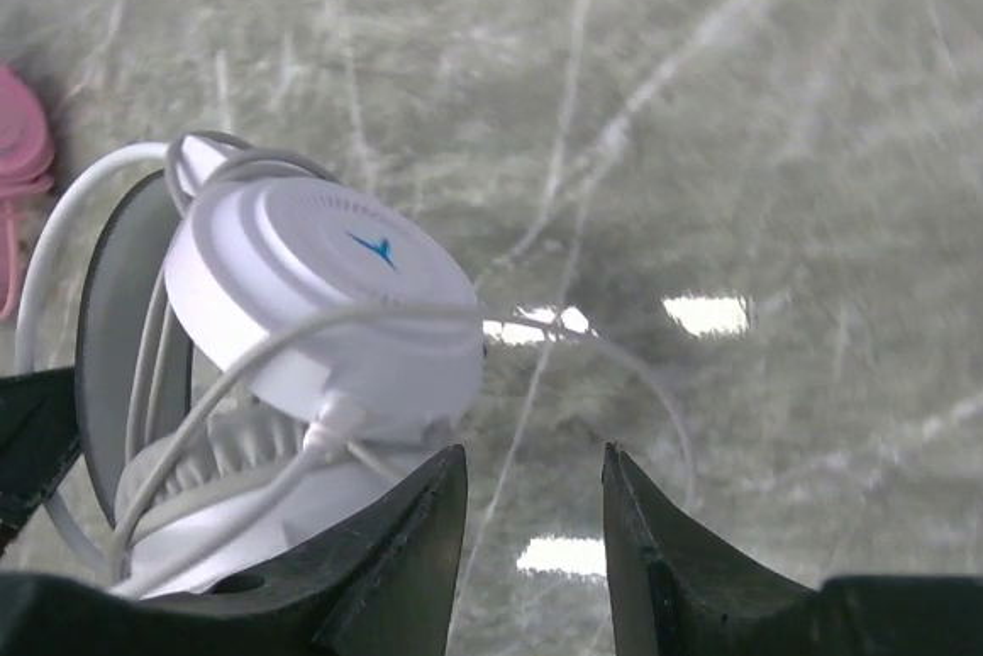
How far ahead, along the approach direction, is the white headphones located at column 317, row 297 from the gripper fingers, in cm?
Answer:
4.6 cm
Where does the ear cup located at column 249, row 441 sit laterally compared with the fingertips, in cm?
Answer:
left 7.4 cm
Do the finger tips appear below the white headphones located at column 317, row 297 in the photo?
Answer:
yes
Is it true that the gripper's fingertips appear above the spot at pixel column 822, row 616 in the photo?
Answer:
yes
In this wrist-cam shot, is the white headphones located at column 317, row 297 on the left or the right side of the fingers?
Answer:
left
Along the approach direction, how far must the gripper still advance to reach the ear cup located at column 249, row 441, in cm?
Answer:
1.6 cm
